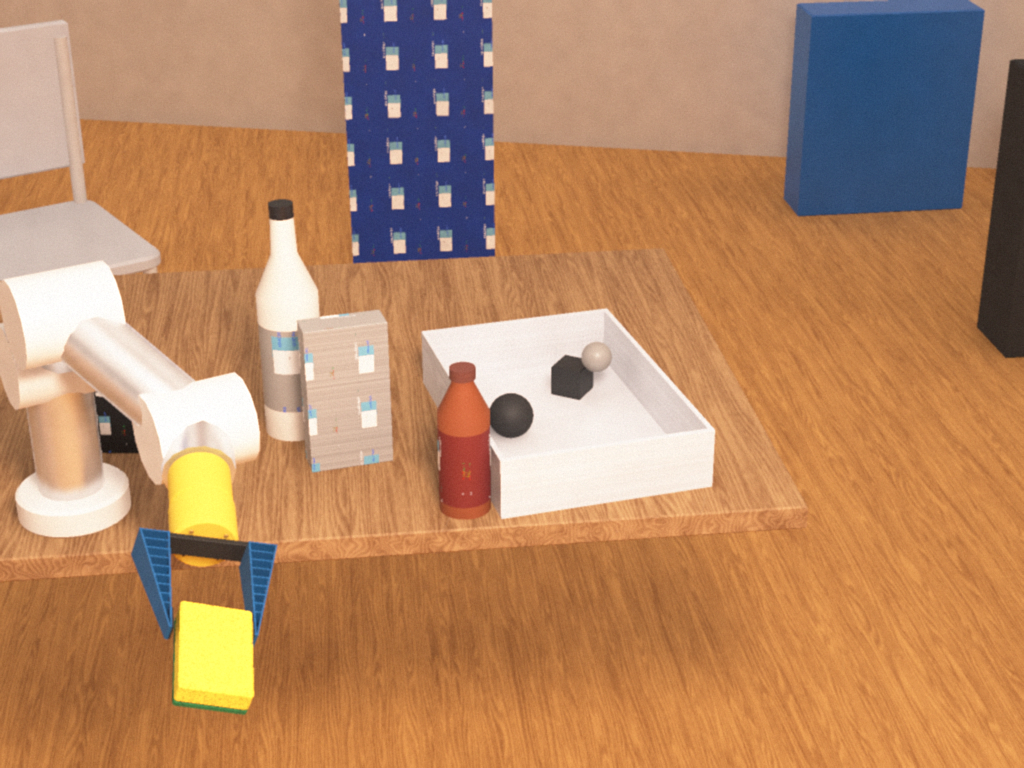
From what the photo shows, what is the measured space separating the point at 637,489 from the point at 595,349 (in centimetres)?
26.7

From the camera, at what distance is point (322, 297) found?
2.497 metres

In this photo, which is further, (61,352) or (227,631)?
(61,352)

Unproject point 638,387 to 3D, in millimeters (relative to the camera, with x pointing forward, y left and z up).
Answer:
(2155, -165, -5)

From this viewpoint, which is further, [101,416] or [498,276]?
[498,276]

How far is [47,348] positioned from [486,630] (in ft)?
4.451

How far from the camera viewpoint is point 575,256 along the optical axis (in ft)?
8.673

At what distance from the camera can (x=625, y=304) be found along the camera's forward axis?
246.4 centimetres

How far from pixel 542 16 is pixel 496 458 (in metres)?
3.627

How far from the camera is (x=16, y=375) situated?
1772 mm

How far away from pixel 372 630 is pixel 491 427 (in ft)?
3.019

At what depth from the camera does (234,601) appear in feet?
9.825

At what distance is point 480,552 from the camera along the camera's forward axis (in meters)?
3.141

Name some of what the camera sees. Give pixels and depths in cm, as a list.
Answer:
- ball (596,356): 213.4 cm
- sponge (213,658): 148.3 cm

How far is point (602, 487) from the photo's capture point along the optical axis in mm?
1918

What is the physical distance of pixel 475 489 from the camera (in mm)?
1881

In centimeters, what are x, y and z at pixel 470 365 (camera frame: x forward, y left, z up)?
(184.9, 4.6, 2.1)

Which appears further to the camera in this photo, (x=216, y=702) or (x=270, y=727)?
(x=270, y=727)
